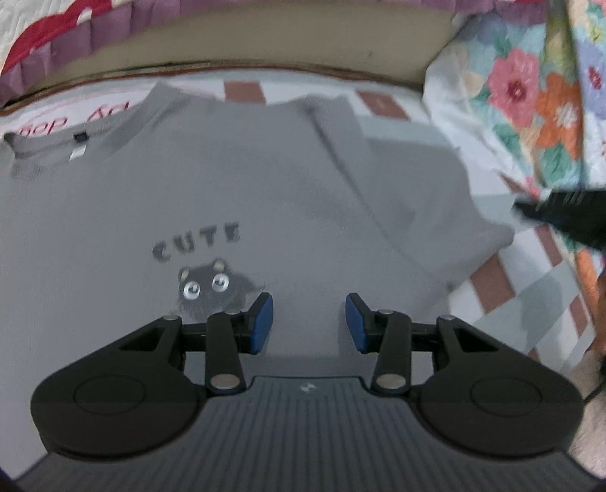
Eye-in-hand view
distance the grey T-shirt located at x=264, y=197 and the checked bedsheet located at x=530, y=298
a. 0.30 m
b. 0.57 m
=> a.
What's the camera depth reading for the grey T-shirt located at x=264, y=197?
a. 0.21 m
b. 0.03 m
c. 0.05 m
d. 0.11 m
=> a.
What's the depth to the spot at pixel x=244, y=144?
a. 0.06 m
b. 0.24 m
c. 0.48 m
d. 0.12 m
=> b.
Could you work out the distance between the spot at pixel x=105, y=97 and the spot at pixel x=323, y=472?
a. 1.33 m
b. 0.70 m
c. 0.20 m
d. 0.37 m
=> d.
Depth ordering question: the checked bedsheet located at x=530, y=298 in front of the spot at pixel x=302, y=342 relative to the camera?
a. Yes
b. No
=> b.
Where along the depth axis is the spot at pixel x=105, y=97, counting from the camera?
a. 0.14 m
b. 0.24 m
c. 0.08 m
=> b.
